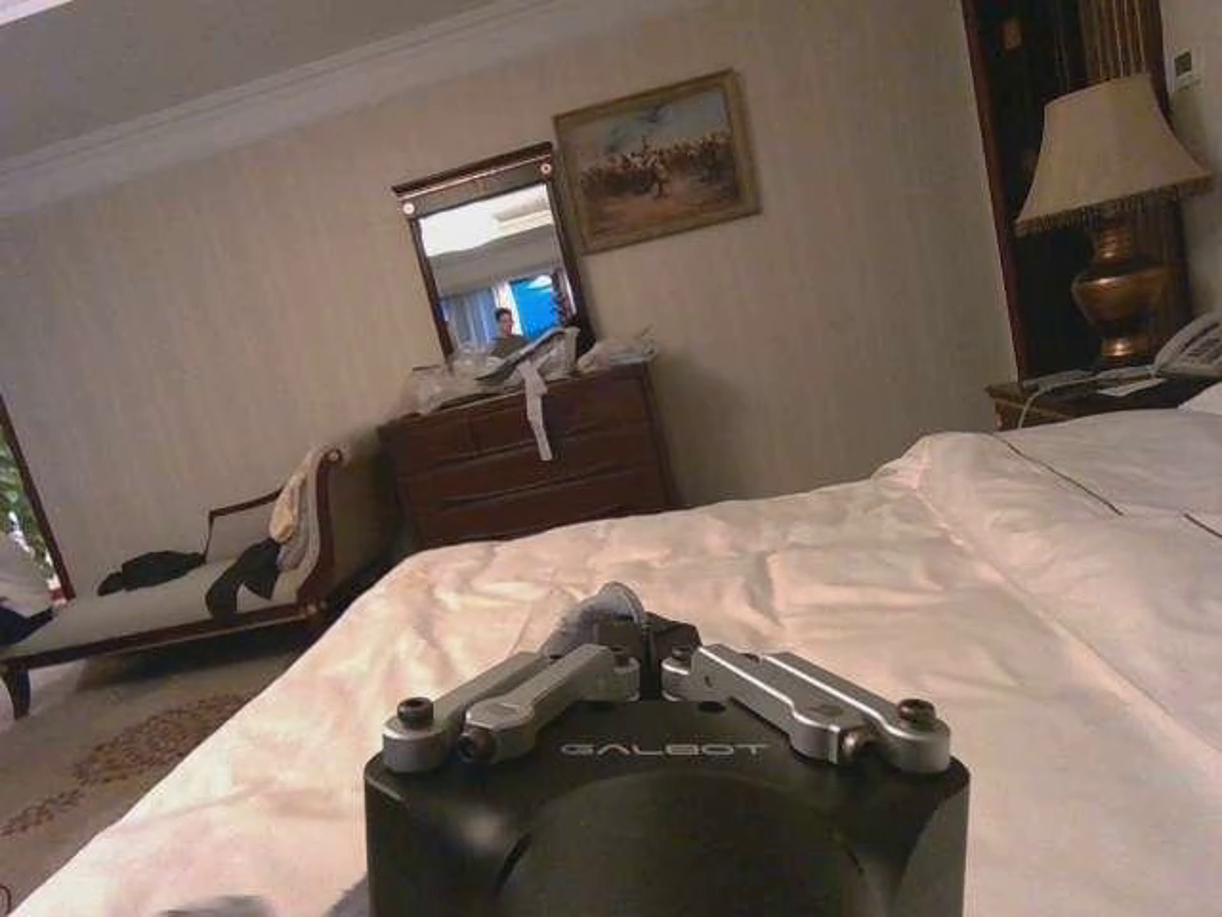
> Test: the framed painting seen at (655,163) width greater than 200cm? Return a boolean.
false
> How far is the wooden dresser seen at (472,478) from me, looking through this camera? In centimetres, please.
318cm
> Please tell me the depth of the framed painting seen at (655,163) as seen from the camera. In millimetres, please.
3340mm
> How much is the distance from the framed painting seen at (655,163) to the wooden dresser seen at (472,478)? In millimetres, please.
1623mm
